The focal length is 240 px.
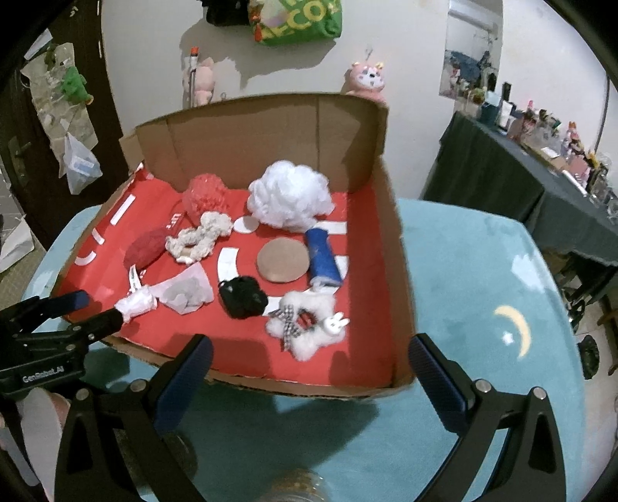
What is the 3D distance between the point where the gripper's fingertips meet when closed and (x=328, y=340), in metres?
0.053

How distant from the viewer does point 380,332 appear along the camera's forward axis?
0.569 feet

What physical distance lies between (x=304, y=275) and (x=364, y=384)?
0.117 metres

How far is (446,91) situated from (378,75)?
13.28 inches

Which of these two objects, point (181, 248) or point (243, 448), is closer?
point (243, 448)

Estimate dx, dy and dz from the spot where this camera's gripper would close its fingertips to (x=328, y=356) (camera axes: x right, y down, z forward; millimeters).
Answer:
(14, 34, 50)

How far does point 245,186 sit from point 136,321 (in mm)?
235

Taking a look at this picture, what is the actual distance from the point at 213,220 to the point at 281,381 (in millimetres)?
181

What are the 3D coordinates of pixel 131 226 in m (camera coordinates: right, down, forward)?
(-0.252, -0.058, 0.262)

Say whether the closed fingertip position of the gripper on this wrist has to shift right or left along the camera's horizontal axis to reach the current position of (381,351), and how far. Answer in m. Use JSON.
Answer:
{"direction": "right", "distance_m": 0.053}

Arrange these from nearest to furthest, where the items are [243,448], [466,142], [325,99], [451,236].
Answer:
1. [243,448]
2. [325,99]
3. [451,236]
4. [466,142]

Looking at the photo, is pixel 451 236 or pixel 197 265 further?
pixel 451 236

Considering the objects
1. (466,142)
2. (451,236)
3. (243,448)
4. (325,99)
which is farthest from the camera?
(466,142)

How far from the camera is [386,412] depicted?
151 millimetres

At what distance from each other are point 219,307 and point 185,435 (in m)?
0.122

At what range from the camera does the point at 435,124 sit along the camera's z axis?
2.766ft

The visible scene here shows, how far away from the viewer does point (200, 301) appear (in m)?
0.196

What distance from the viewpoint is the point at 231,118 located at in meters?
0.243

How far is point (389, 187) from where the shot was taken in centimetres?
19.3

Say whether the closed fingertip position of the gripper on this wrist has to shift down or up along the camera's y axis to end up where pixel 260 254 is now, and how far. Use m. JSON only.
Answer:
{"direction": "up", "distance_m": 0.050}

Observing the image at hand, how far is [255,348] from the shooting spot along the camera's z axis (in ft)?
0.601

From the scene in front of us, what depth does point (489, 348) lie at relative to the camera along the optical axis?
17.3 centimetres

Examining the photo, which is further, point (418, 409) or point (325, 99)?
point (325, 99)

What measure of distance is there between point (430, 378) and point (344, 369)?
100 mm

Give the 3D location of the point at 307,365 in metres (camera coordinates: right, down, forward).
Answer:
(-0.002, 0.076, 0.175)

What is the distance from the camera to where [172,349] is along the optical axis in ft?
0.580

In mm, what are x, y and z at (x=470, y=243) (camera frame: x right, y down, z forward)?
(215, -32, 262)
